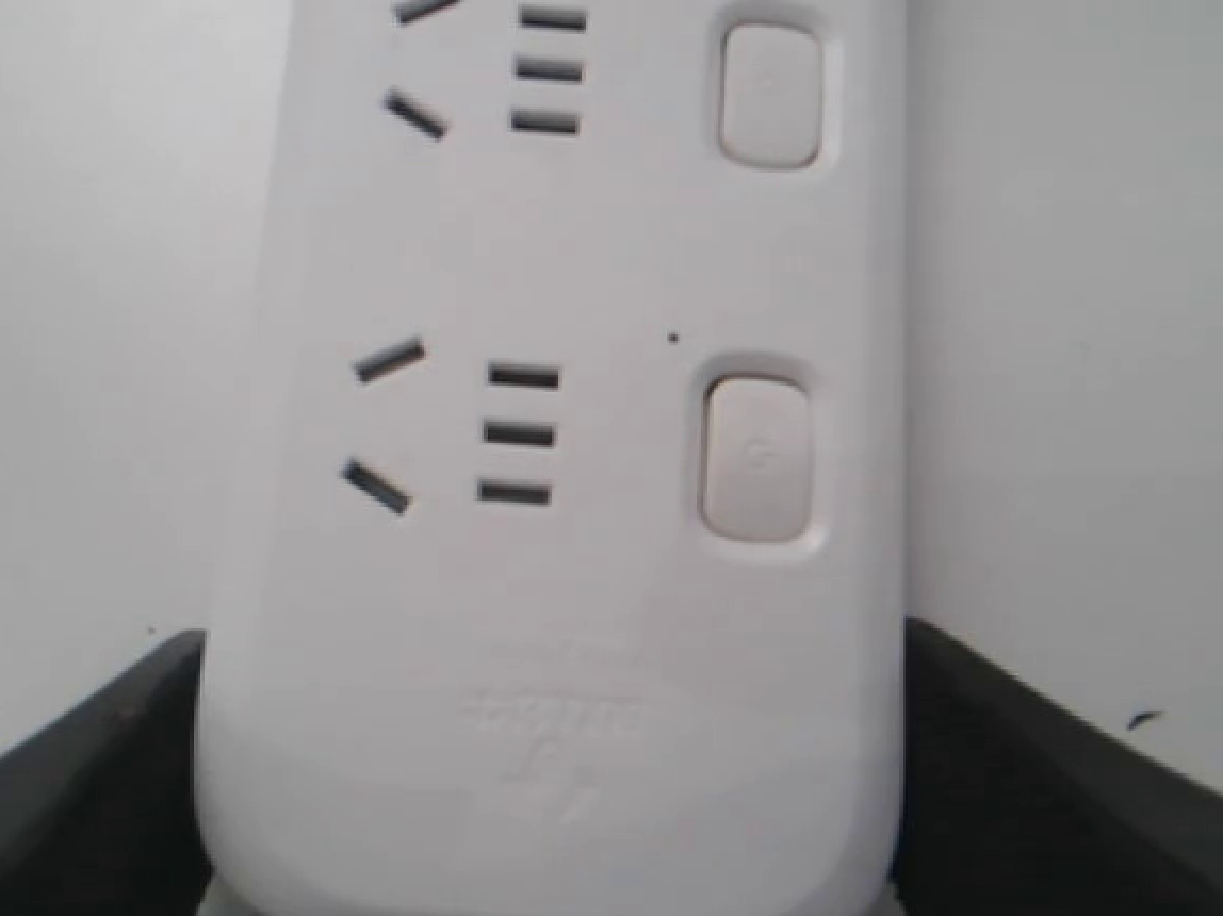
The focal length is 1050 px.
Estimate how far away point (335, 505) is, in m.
0.11
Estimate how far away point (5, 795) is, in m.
0.09
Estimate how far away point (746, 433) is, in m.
0.11
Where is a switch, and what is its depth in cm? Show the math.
Pixel: (757, 456)
Opposite edges: (753, 539), (763, 380)
Size in the image = sqrt((763 - 753)^2 + (539 - 380)^2) = 159 px
Physical size ≈ 1.7 cm
Distance from the camera = focal length * physical size / size in the image = 1050 * 1.7 / 159 = 11.2 cm
